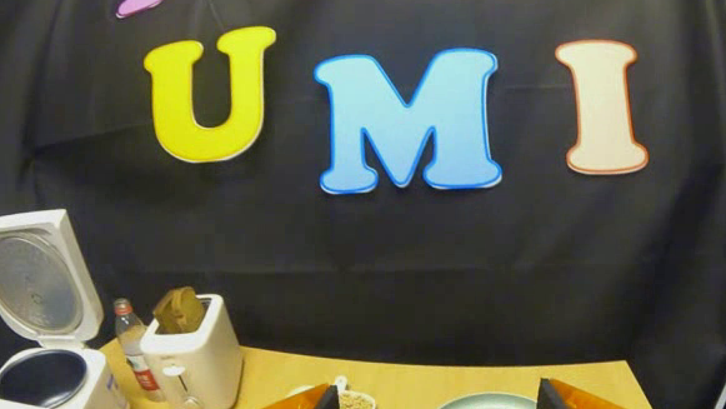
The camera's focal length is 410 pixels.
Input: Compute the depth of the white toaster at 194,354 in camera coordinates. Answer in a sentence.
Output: The depth is 0.544 m.
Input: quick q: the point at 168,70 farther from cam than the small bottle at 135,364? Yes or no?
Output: Yes.
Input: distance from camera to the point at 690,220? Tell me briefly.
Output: Roughly 0.601 m from the viewpoint.
